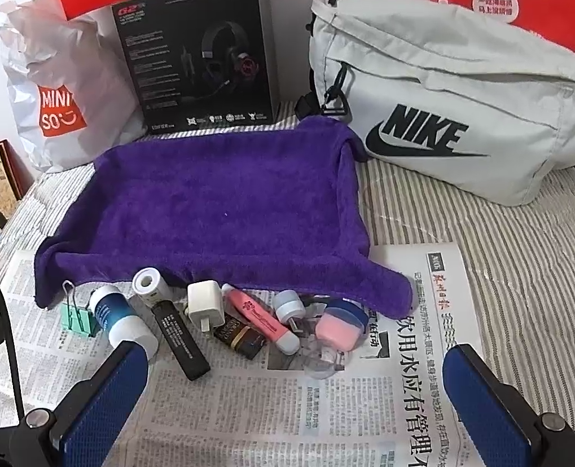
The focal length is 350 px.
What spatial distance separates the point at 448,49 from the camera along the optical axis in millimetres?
326

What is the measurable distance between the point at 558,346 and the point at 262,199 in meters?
0.341

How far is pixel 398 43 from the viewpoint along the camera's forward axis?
0.336 metres

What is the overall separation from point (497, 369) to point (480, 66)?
300 mm

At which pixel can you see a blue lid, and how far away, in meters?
(347, 309), 0.264 meters

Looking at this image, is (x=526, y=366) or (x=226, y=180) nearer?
(x=526, y=366)

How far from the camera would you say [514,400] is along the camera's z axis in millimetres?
68

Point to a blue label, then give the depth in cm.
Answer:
(120, 311), 26.5 cm

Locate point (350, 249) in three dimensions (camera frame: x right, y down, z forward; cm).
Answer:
(5.0, 1.3, 27.7)

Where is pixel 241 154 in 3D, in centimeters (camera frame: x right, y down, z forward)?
(-5.8, -10.1, 43.5)

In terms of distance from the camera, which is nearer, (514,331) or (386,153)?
(514,331)

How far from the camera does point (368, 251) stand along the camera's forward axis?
0.959 ft

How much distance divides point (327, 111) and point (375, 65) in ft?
0.258

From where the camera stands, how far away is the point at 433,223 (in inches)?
13.51

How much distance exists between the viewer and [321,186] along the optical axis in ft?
1.280

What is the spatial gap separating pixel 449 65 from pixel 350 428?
36.8cm

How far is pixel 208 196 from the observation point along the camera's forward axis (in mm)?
400

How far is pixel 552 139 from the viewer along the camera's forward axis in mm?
267

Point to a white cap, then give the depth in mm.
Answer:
(288, 344), 260 mm

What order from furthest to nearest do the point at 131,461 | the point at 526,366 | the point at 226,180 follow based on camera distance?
the point at 226,180 > the point at 526,366 > the point at 131,461
